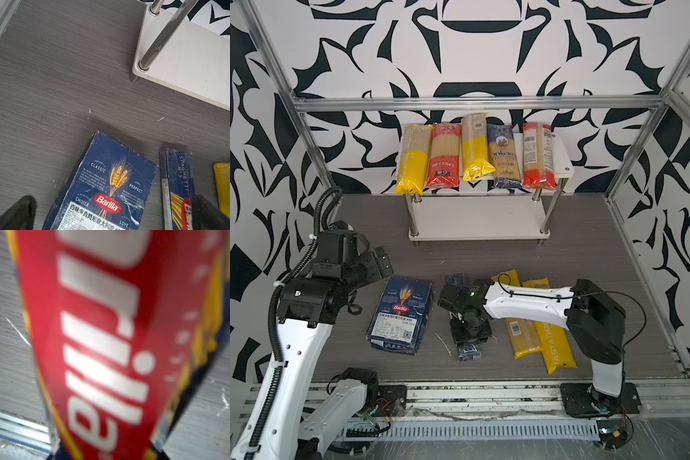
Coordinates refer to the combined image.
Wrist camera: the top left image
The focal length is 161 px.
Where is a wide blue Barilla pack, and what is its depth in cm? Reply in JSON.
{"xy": [99, 200], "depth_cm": 26.9}
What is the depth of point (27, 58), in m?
0.380
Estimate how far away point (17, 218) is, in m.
0.085
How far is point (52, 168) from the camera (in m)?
0.333
